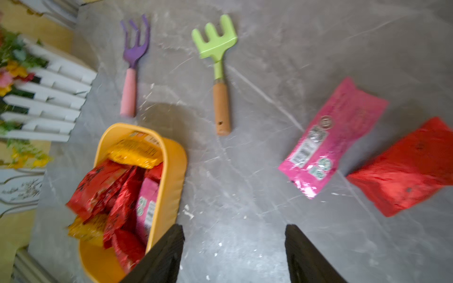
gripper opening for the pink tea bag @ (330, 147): 5.0 cm
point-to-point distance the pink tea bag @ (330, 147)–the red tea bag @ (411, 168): 7.1 cm
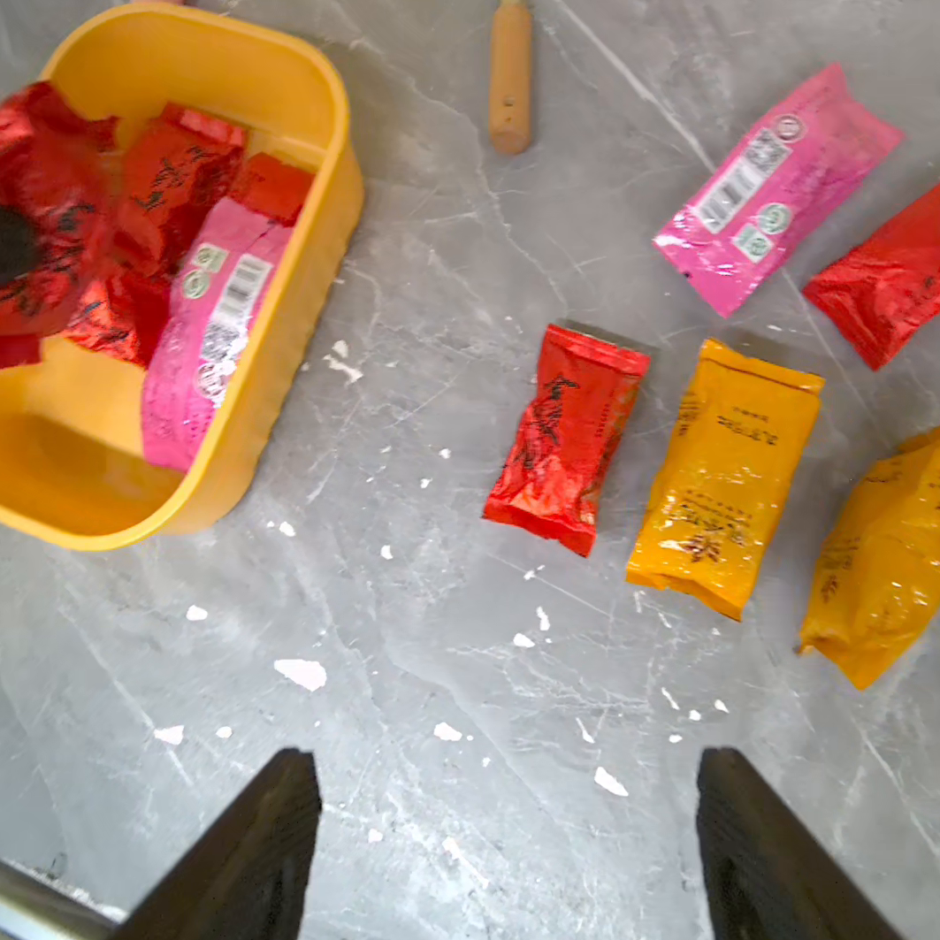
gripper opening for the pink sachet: 5.6 cm
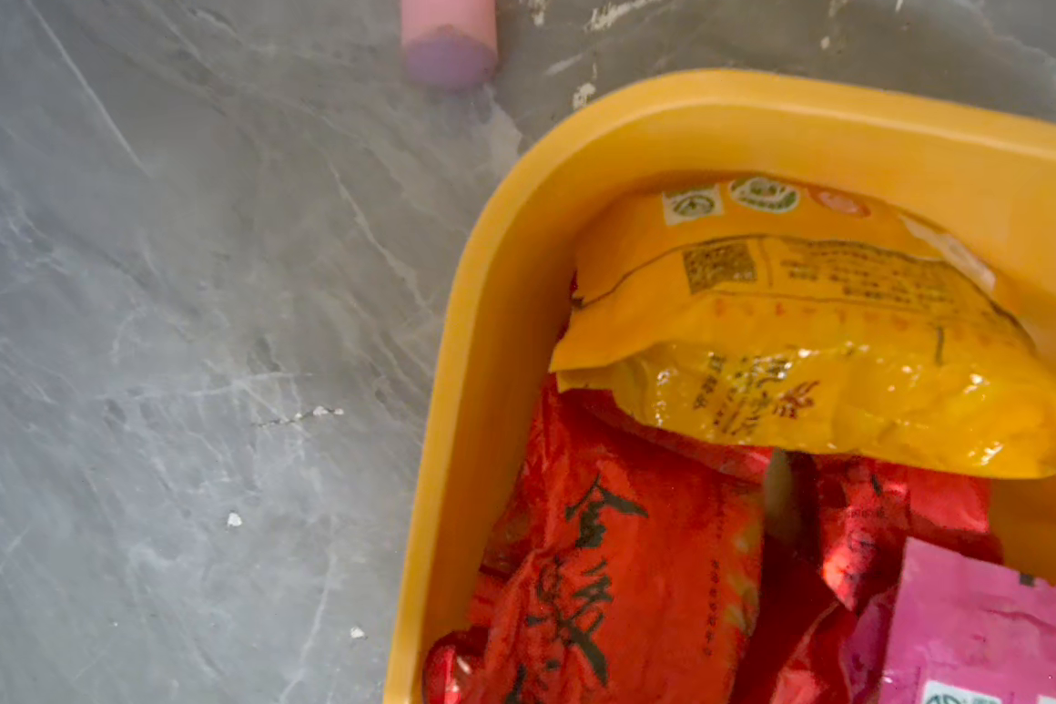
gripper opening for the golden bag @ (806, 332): 5.0 cm
